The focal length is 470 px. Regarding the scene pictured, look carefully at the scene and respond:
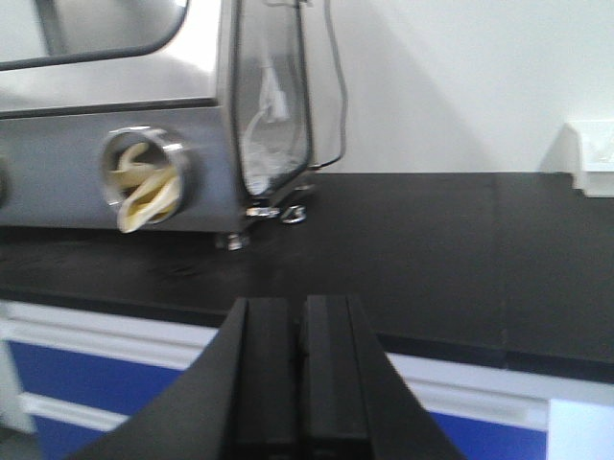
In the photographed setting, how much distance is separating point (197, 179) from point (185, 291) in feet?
0.598

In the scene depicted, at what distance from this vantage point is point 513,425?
0.471m

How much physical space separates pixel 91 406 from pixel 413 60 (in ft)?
3.042

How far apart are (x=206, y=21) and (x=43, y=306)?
461 millimetres

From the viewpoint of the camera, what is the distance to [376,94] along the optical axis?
3.684ft

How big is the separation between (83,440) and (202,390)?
2.663 feet

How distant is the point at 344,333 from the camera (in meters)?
0.102

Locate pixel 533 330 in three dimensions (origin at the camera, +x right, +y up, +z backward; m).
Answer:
(0.233, -0.119, -0.469)

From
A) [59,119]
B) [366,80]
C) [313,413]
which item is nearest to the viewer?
[313,413]

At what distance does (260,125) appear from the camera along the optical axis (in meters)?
0.902

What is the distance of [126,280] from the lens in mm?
671

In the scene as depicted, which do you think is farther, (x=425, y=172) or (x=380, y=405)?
(x=425, y=172)

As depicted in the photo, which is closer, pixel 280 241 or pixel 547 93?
pixel 280 241

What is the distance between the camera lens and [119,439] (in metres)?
0.069

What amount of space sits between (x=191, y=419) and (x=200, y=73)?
2.081ft

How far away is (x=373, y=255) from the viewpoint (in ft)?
2.233

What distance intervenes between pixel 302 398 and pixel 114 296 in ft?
1.958

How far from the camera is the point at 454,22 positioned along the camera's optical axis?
1.022m

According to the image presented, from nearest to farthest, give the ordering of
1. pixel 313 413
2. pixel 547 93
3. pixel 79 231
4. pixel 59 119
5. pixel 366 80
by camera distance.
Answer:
pixel 313 413 → pixel 59 119 → pixel 79 231 → pixel 547 93 → pixel 366 80

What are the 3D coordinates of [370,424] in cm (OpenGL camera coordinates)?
(1.2, -3.4, -7.4)

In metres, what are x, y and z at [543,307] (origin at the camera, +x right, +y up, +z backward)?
(0.263, -0.105, -0.509)

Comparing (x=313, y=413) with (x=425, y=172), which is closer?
(x=313, y=413)

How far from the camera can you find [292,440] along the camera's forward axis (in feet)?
0.253
